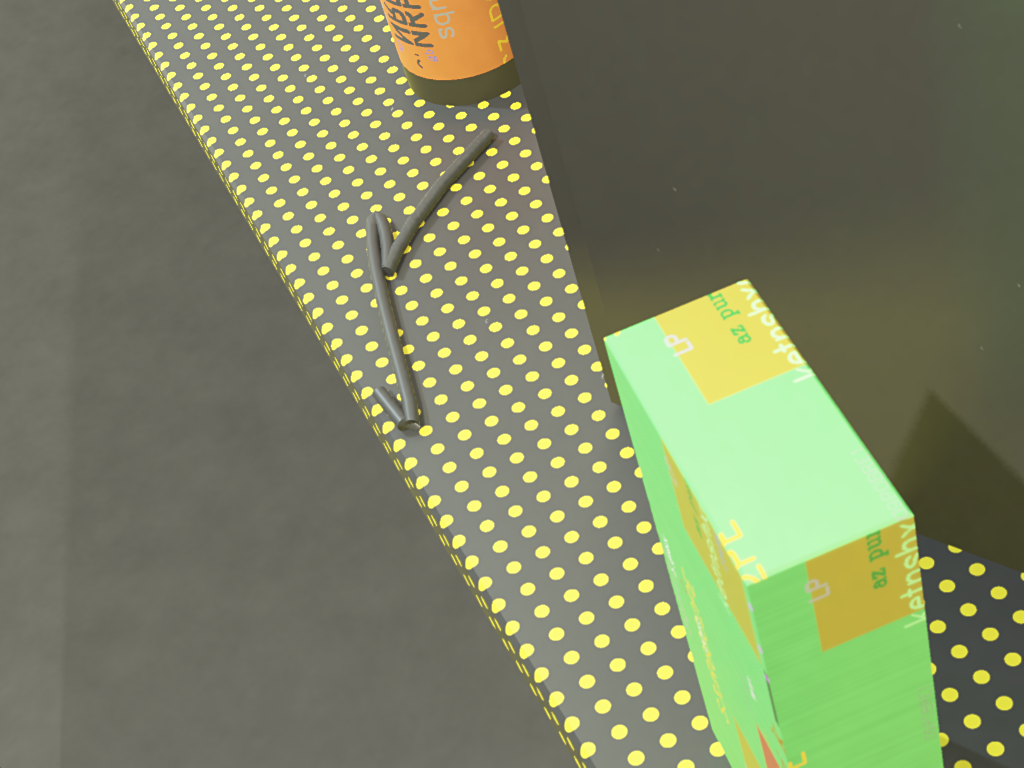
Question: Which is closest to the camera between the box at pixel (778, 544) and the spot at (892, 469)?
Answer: the box at pixel (778, 544)

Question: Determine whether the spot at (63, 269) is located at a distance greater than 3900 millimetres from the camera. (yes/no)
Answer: no

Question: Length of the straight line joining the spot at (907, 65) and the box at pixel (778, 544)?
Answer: about 142 millimetres

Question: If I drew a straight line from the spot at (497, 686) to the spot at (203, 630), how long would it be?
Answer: about 319 millimetres

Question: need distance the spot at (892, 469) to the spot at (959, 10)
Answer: about 190 millimetres

